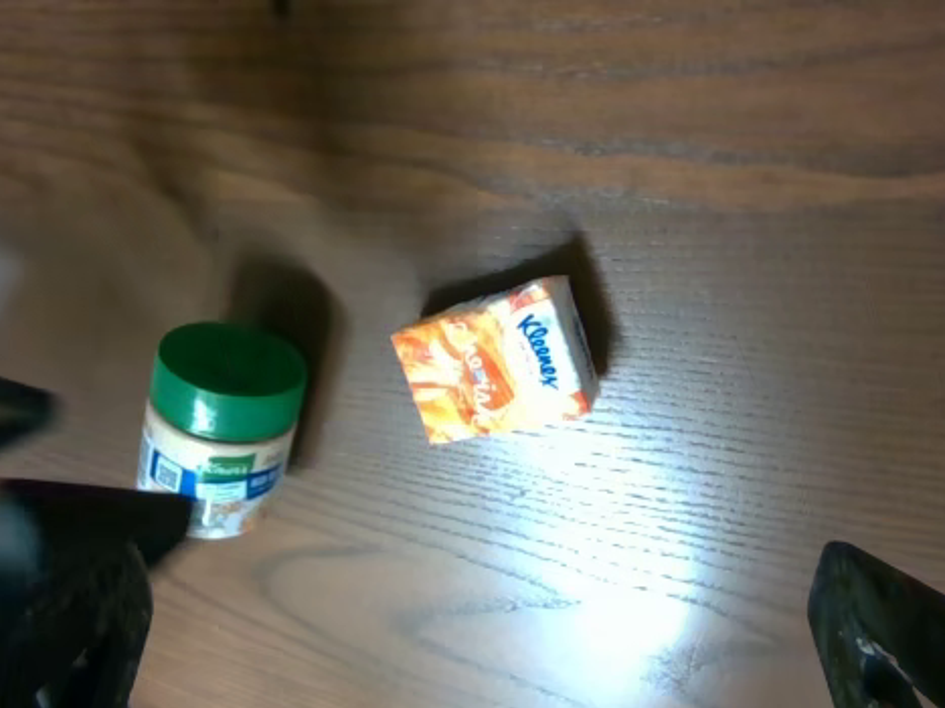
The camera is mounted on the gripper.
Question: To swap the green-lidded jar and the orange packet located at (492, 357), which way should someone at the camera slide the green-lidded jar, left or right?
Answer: right

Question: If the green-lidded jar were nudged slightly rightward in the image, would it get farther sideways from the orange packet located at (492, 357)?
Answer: no

